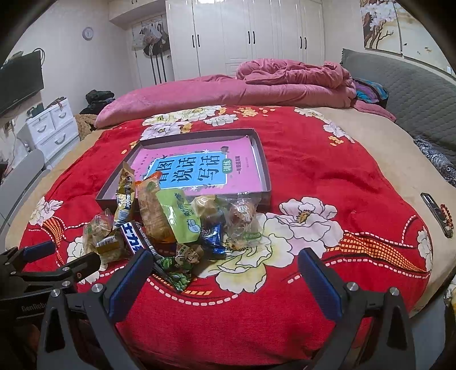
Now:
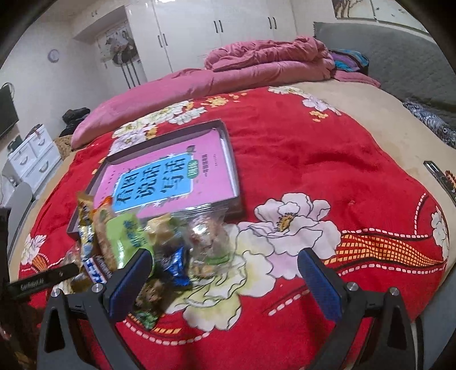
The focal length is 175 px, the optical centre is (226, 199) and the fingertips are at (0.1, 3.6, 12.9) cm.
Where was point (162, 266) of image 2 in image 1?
[203, 236]
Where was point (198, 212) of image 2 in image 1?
[240, 197]
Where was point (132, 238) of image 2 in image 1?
[182, 208]
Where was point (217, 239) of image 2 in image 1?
[254, 218]
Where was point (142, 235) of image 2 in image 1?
[189, 207]
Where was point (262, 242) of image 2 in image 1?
[284, 229]
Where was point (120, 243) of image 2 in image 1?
[172, 209]
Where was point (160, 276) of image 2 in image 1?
[201, 243]
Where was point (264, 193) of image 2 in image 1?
[286, 195]
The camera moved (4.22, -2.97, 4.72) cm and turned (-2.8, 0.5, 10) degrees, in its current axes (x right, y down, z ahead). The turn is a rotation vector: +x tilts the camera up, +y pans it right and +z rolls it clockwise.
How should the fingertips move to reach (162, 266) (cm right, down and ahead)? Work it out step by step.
Same point in image 1: (203, 236)
Lens distortion: too large to triangulate
Depth by eye ≈ 15.9 cm
Right of the camera ≈ -6.4 cm
Down from the camera ≈ 6.8 cm
Offset = (right, down, depth) − fingertips = (-6.4, 6.8, 15.9) − (0.1, 3.6, 12.9) = (-6.5, 3.2, 3.0) cm
Between the fingers? no
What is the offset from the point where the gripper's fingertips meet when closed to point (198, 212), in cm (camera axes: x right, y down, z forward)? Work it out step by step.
Same point in image 1: (240, 197)
Lens distortion: small
With the camera's turn undone = (240, 197) rotated by (2.8, -0.5, -10) degrees = (237, 186)
Parallax in x = 237 − 198 = 39 px
Pixels from centre = 237 − 226 = 11 px
Depth = (focal length × move right − pixels from centre × move ahead) ÷ parallax = (175 × 4.22 − 11 × 4.72) ÷ 39 = (738.5 − 51.92) ÷ 39 = 686.58 ÷ 39 = 17.6 cm
Right of the camera = (x − centre x) × depth ÷ focal length = (198 − 226) × 17.6 ÷ 175 = -2.8 cm
Down from the camera = (y − centre y) × depth ÷ focal length = (212 − 199) × 17.6 ÷ 175 = 1.3 cm
Offset = (right, down, depth) − fingertips = (-2.8, 1.3, 17.6) − (0.1, 3.6, 12.9) = (-2.9, -2.3, 4.7) cm
Between the fingers? no
